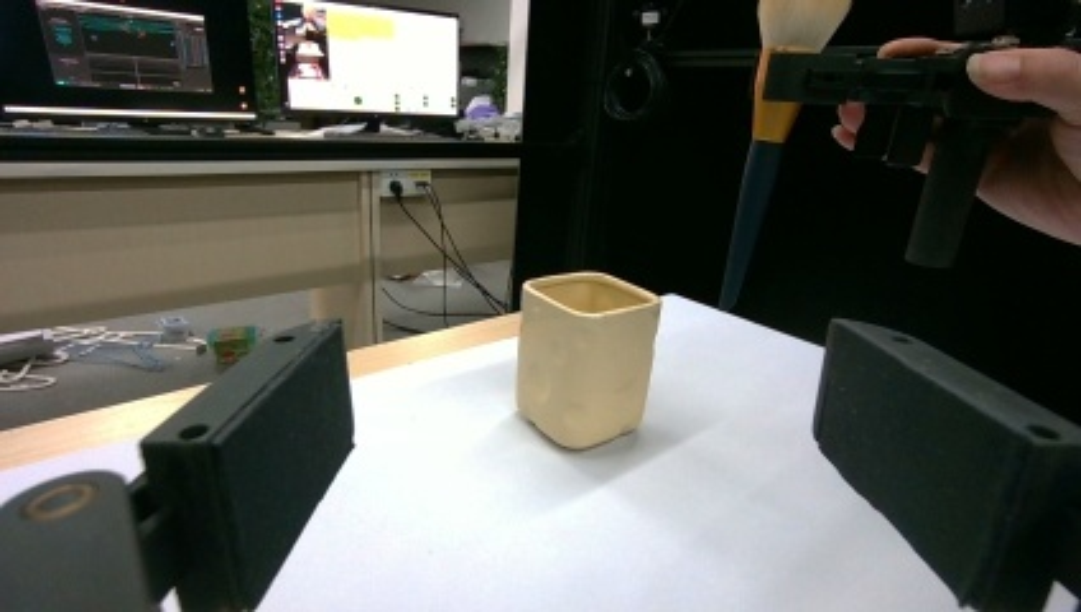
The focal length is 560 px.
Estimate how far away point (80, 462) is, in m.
0.35
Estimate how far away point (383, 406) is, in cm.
44.7
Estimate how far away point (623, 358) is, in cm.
38.5
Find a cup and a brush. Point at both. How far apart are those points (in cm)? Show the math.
Cup: at (590, 317), depth ≈ 35.9 cm
Brush: at (804, 34), depth ≈ 27.5 cm
Difference across the image ≈ 17.5 cm
Depth difference = 35.9 - 27.5 = 8.4 cm
Distance = √(difference across the image² + depth difference²) = √(17.5² + 8.4²) = 19.4 cm
